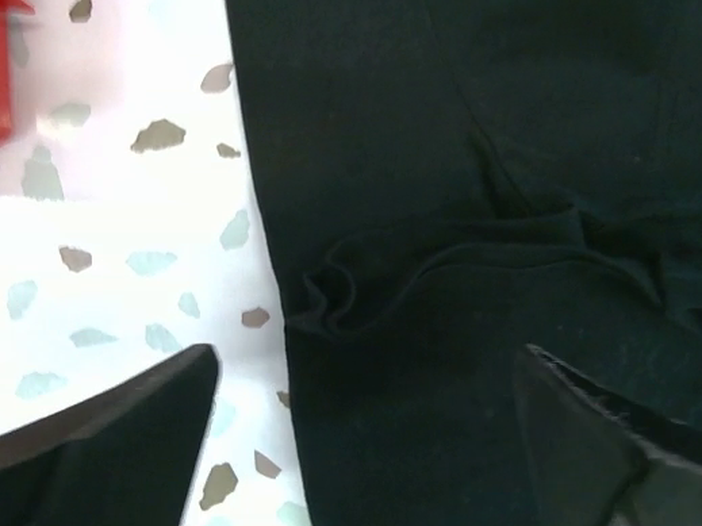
Query: How far is it, along the gripper's heading, from the fingertips to the black cloth at x=544, y=144? Use a full sentence.
Result: The fingertips would draw level with the black cloth at x=544, y=144 after a forward move of 0.090 metres.
Query: Left or right: which way must the jaws travel to line up with the black cloth at x=544, y=144? Use a full sentence.
Result: With the gripper as reference, the black cloth at x=544, y=144 sits to the right.
